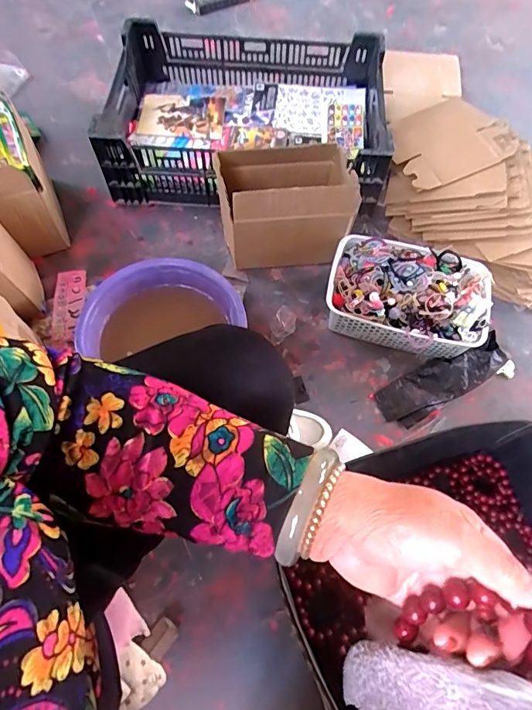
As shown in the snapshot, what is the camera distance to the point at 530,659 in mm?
227

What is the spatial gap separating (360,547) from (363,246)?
0.718m

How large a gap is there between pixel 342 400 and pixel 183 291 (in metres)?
0.374

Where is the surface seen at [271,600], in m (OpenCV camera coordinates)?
(0.009, 0.390, 0.700)

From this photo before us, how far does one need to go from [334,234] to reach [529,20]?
3.909ft

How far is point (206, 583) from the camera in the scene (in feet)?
2.313

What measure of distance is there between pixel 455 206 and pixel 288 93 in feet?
1.681

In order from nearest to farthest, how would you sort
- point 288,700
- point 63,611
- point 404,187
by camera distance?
point 63,611 → point 288,700 → point 404,187

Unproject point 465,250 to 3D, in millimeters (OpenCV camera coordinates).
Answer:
(424, -221, 936)

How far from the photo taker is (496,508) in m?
0.738

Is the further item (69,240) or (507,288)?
(69,240)

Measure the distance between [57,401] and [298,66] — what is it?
1.092 meters

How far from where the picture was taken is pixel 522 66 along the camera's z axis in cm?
126.8

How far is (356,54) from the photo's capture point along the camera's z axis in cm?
104.2

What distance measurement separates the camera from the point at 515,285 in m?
0.914

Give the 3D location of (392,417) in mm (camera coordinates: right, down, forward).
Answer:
(237, 116, 825)

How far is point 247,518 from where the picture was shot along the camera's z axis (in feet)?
0.851

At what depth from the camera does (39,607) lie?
0.723 feet

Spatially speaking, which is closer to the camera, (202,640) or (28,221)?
(202,640)

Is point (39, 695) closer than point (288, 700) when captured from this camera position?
Yes

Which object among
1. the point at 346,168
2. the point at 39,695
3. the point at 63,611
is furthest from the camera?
the point at 346,168

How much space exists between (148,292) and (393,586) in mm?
714

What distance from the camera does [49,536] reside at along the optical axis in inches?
9.85
